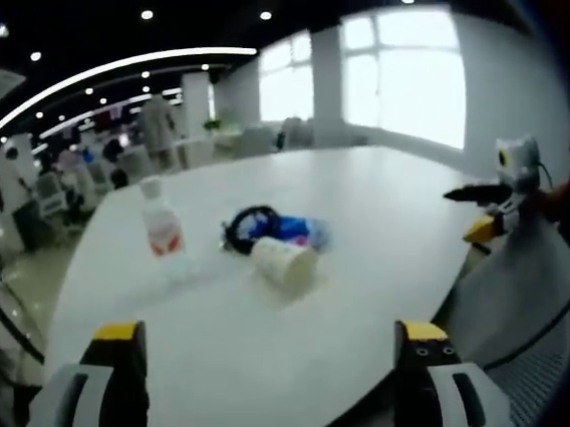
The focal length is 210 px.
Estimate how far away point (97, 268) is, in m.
0.36
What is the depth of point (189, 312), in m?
0.28
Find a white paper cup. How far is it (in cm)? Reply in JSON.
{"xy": [289, 265], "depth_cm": 28.1}
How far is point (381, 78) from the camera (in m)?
1.86
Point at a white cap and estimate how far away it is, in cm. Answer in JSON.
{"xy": [151, 185], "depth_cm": 25.9}
